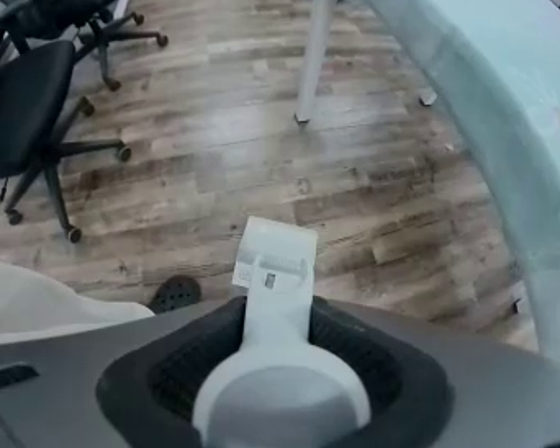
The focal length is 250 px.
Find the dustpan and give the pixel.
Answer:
(274, 254)

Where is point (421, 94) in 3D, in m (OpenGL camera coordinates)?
(0.753, 0.659, -1.074)

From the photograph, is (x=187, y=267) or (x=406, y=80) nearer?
(x=187, y=267)

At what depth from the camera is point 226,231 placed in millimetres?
874

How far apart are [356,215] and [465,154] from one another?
0.705 metres

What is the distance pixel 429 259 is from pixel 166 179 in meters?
1.075

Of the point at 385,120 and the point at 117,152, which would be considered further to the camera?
the point at 385,120

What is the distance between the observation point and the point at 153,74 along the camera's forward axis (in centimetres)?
102.5

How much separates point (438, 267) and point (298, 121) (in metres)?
0.828

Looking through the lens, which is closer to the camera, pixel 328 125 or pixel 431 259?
pixel 431 259

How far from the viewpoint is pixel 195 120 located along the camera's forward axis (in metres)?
0.972

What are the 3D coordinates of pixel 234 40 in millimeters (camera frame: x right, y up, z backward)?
(-253, 999, -1110)

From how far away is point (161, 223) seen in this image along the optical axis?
2.840 ft

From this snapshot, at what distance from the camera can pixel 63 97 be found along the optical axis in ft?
1.752

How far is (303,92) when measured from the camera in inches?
32.56

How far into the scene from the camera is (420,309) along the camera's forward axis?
2.770ft

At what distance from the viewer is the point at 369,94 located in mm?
1067

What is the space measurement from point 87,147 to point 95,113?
0.322 meters
